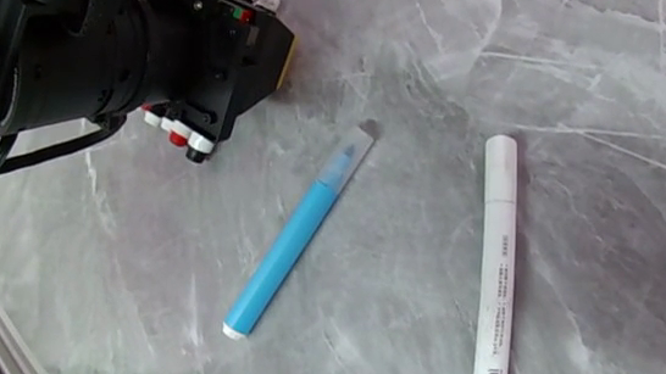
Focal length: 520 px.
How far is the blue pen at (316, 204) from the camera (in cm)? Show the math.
Actual span ≈ 13.3 cm
Endpoints: (231, 336), (364, 131)
Span in pixels = sqrt((364 - 231)^2 + (336 - 131)^2) = 244 px
Depth = focal length * actual span / span in pixels = 520 * 13.3 / 244 = 28.3 cm
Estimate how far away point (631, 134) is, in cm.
21.2
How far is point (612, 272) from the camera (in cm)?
20.1
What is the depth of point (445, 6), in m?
0.28
